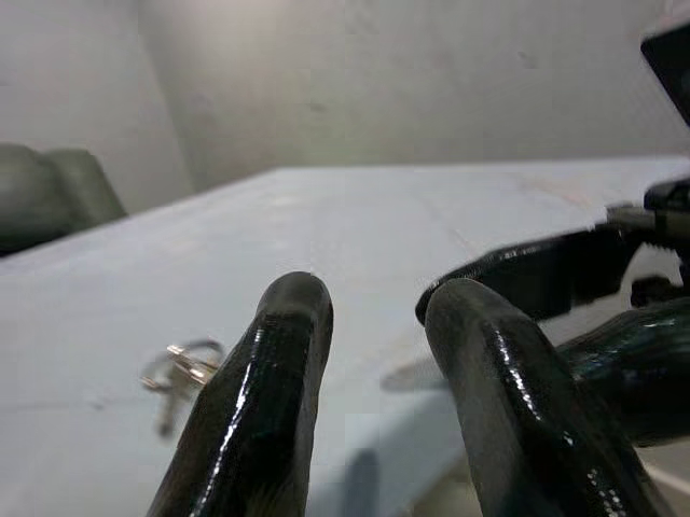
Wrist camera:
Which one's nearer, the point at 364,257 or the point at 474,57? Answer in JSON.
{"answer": "point at 364,257"}

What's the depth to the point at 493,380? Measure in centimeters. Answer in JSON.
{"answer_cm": 6.9}

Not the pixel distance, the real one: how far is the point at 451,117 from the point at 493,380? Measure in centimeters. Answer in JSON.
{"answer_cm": 89.3}

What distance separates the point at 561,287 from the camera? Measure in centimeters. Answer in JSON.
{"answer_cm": 15.6}

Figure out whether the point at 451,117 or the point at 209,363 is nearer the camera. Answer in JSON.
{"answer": "point at 209,363"}

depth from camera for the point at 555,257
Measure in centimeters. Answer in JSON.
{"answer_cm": 15.3}

